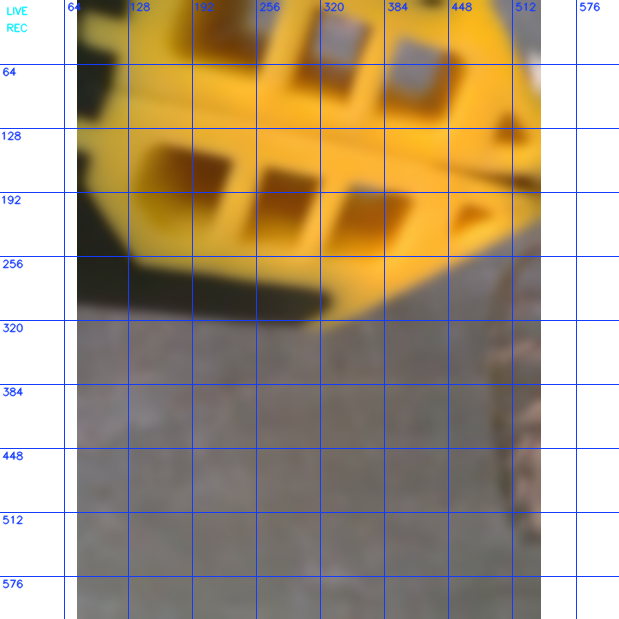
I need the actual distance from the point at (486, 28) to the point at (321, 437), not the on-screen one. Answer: approx. 281 mm
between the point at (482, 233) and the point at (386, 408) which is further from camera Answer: the point at (386, 408)
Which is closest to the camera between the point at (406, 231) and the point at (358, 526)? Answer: the point at (406, 231)
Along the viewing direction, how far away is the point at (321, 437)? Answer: approx. 347 mm
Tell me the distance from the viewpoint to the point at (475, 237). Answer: approx. 98 mm
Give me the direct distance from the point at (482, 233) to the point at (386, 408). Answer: approx. 232 mm
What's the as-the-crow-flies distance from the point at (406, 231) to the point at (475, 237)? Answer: approx. 11 mm
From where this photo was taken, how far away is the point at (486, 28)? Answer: approx. 82 mm
